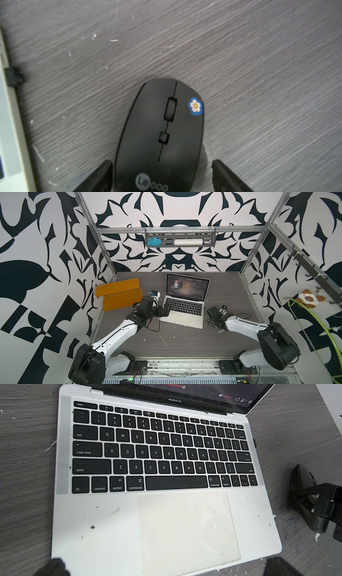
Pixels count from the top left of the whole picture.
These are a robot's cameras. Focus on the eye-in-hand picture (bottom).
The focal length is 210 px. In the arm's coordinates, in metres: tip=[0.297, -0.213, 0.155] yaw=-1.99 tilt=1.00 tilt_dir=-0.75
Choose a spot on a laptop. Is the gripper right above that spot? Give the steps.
Laptop: at (103, 547)
Spot straight below the gripper: (99, 564)
Error right in the picture ≈ 0.002 m
Error up in the picture ≈ 0.014 m
Picture right, in the arm's axes = (cos(yaw), sin(yaw)) = (cos(-1.99), sin(-1.99)) = (-0.407, -0.913)
Picture up, in the arm's axes = (-sin(yaw), cos(yaw)) = (0.913, -0.407)
Move = error right · picture right + error up · picture up = 0.002 · (-0.407, -0.913) + 0.014 · (0.913, -0.407) = (0.012, -0.008) m
New position = tip + move = (0.297, -0.213) + (0.012, -0.008) = (0.309, -0.221) m
Distance to move = √(0.012² + (-0.008)²) = 0.014 m
Lined up (within 0.02 m)? 0.014 < 0.02, so yes
